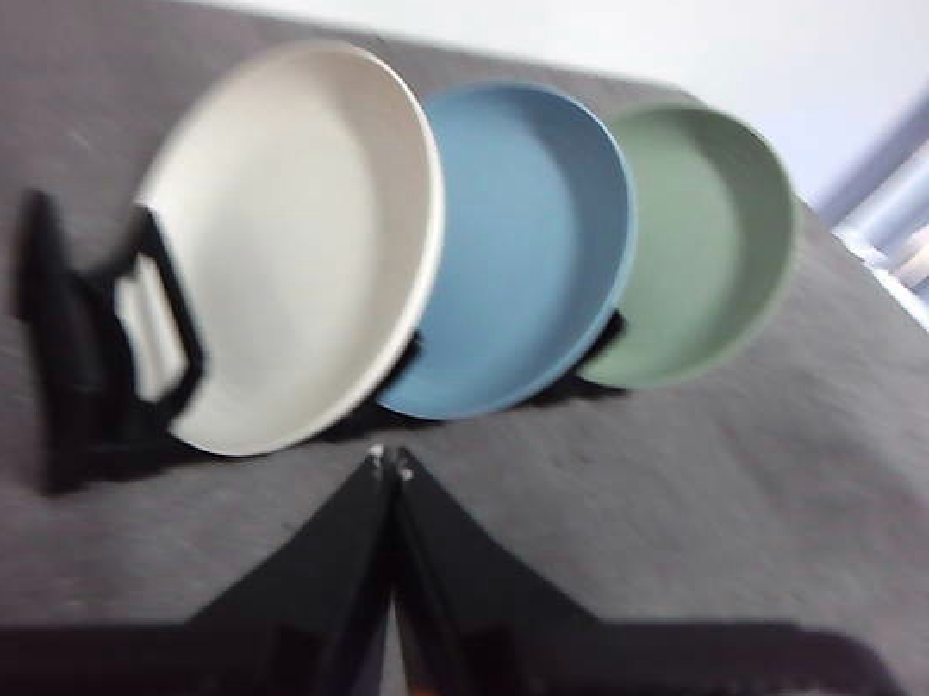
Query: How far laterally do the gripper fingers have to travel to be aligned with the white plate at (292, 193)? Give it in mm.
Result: 52 mm left
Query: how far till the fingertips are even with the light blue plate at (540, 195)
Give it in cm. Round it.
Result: about 33 cm
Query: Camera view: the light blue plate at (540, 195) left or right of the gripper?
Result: right
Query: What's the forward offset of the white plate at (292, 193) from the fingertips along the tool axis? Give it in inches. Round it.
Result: about 11 in
